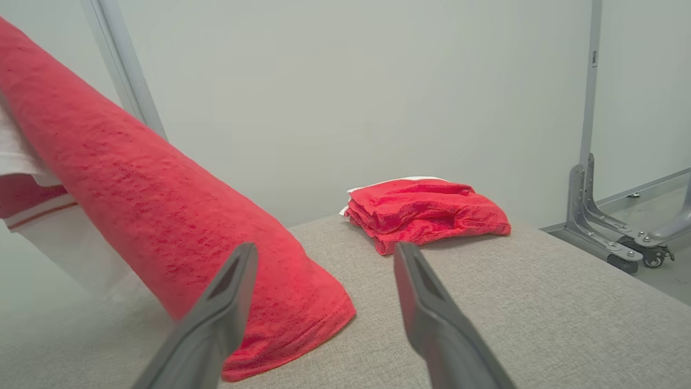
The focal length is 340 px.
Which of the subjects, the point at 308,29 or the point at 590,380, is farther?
the point at 308,29

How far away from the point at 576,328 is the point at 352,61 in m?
0.631

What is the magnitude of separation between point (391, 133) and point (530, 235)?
454 mm

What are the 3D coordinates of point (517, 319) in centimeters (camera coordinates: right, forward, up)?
(13.5, 27.0, -9.8)

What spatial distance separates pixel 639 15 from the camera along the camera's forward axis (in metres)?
0.803

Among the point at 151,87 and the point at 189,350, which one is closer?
the point at 189,350

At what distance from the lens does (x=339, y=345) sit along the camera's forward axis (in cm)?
26.2

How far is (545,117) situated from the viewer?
0.850m

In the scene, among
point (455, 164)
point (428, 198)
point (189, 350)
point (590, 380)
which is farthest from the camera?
point (455, 164)

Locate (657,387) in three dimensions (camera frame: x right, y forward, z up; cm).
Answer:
(19.2, 20.5, -11.8)

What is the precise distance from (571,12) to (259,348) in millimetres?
917

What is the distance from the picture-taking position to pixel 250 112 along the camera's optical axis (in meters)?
0.723

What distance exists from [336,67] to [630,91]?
71.5 cm

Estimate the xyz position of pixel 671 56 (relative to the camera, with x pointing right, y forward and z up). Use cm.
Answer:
(77.1, 85.3, 32.8)

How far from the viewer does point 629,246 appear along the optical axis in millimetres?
852

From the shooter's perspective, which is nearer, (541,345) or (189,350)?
(189,350)

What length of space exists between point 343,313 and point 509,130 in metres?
0.726

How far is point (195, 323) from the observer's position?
0.070 m

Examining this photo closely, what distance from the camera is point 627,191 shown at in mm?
1004

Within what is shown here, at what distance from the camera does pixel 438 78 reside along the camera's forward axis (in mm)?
777

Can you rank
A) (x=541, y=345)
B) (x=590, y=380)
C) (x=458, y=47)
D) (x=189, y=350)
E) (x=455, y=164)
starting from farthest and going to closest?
1. (x=455, y=164)
2. (x=458, y=47)
3. (x=541, y=345)
4. (x=590, y=380)
5. (x=189, y=350)

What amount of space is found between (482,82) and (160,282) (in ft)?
2.527

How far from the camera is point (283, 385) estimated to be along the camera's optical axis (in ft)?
0.765
